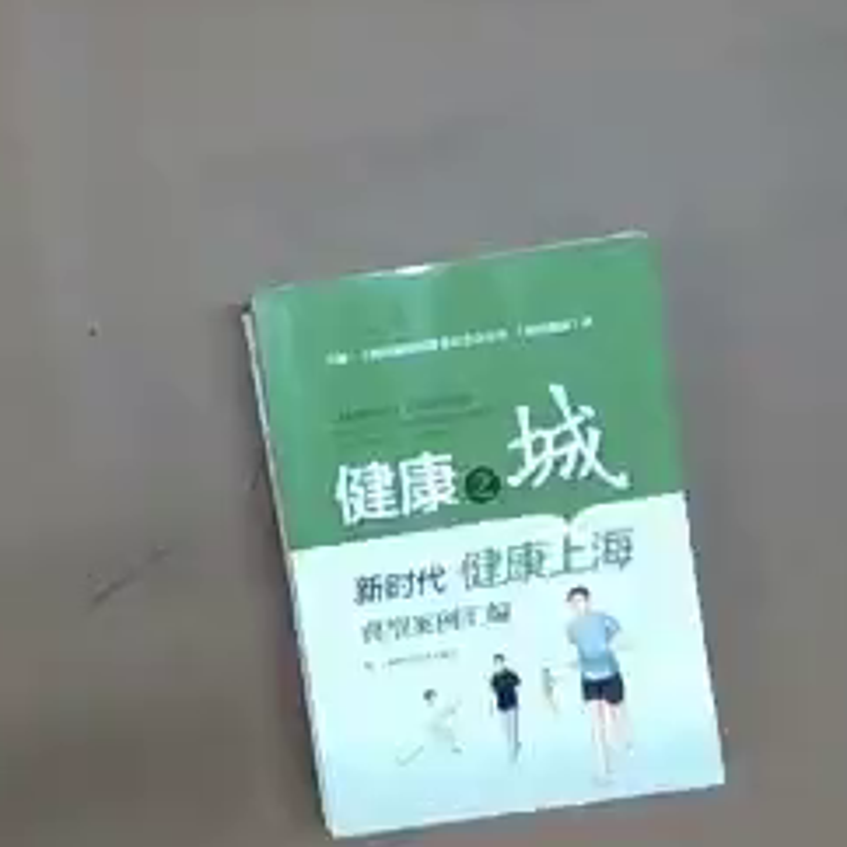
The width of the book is 17.4 cm.
